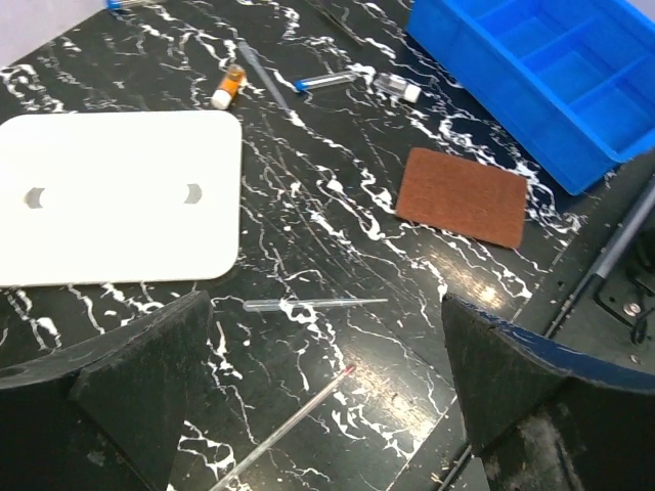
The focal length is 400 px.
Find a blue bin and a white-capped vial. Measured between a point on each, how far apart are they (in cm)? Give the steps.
Blue bin: at (560, 71), depth: about 56.0 cm
White-capped vial: at (392, 84), depth: about 53.1 cm
Difference in the image plane: about 24.6 cm
Depth difference = 56.0 - 53.1 = 2.9 cm
Straight-line distance = sqrt(difference in the image plane^2 + depth difference^2) = sqrt(24.6^2 + 2.9^2) = 24.8 cm
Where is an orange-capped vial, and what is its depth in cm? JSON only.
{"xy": [228, 87], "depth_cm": 52.2}
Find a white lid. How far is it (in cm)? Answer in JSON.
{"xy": [412, 91], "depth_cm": 52.6}
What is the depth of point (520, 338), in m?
0.098
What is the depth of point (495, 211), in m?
0.474
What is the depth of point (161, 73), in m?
0.541
